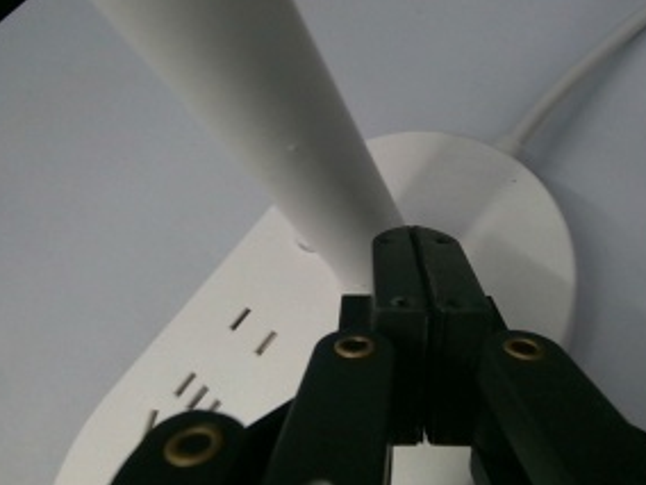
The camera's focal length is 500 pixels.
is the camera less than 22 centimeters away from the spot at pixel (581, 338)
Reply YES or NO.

YES

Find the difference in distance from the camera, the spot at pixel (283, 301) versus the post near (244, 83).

7.7 centimeters

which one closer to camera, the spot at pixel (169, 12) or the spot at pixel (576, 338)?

the spot at pixel (169, 12)

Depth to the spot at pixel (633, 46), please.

17.2 centimeters

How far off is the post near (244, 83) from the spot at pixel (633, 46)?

17.0 centimeters

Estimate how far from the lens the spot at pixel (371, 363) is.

6.6 centimeters

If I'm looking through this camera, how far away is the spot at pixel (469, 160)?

14.3 centimeters

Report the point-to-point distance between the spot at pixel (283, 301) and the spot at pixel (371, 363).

8.1 centimeters

